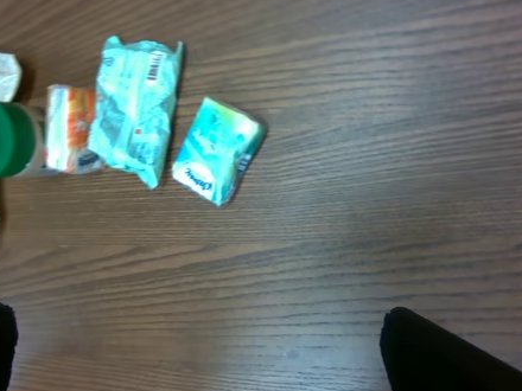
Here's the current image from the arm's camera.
What's the minimum gripper opening that fits around the packet located at column 137, row 78?
A) 0.067 m
B) 0.046 m
C) 0.098 m
A)
Report the longest visible dimension of the packet located at column 137, row 78.
A) 0.119 m
B) 0.257 m
A)
How far is the green-lidded jar from where the picture was taken?
A) 0.159 m
B) 0.039 m
C) 0.319 m
D) 0.079 m
C)
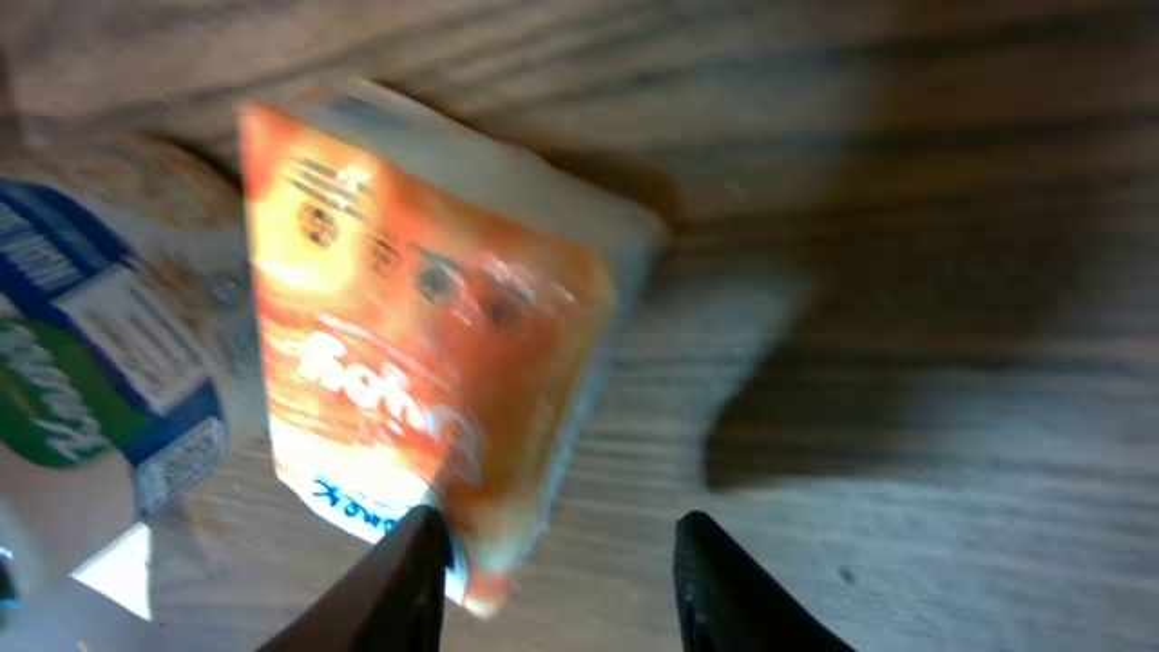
How far is the packet located at column 453, row 263 from where the picture was taken?
A) 0.008 m
B) 0.077 m
C) 0.037 m
D) 0.018 m
B)
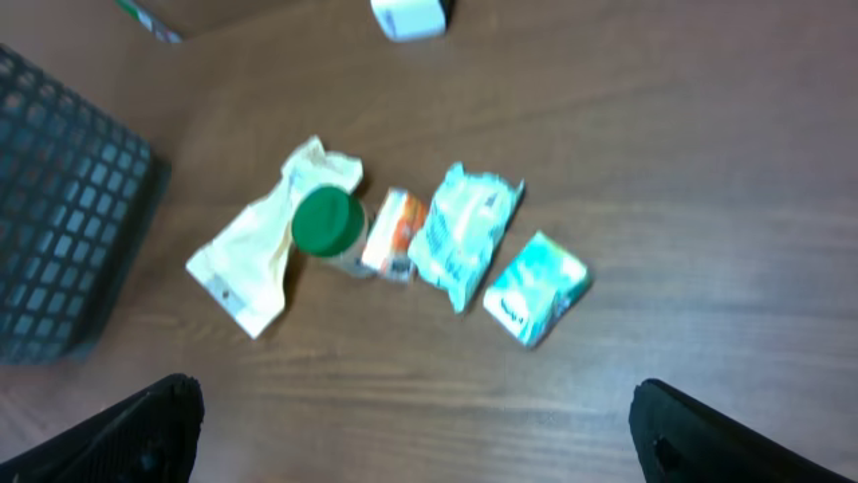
How far is the packet located at column 475, row 200 from where the picture was taken?
A) 0.203 m
B) 0.144 m
C) 0.284 m
D) 0.399 m
D)
